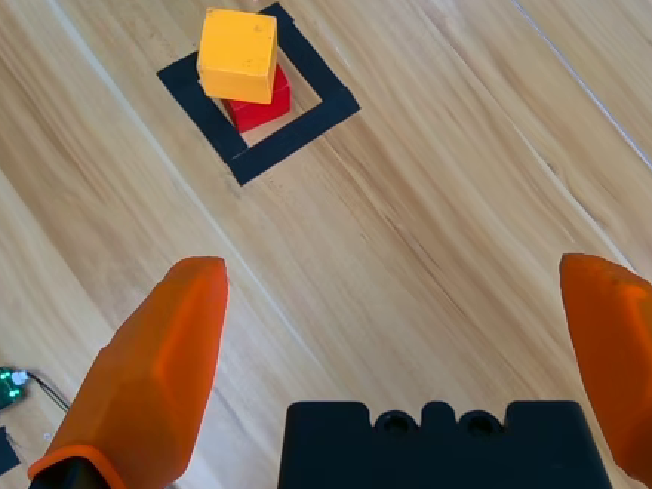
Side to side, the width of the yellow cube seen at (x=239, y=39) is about 0.04 metres.
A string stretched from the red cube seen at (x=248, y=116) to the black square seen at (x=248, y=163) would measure 0.03 metres.
